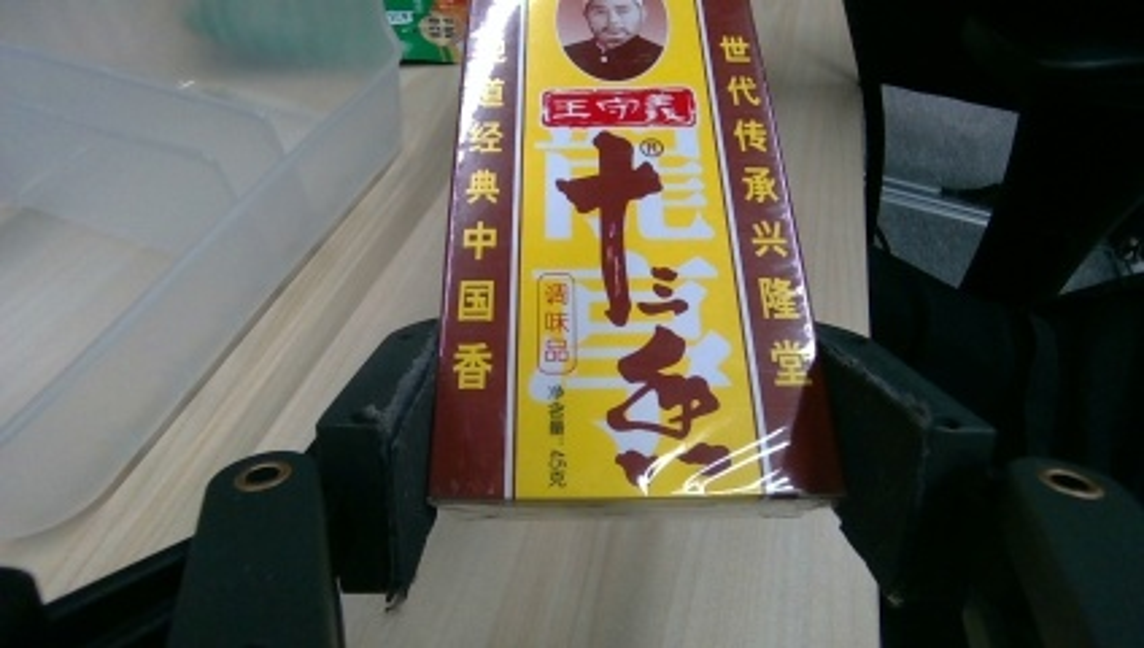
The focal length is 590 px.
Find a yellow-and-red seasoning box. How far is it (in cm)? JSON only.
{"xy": [630, 379], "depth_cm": 7.9}
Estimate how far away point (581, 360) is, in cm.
8.0
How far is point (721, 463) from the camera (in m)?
0.075
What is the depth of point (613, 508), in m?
0.076
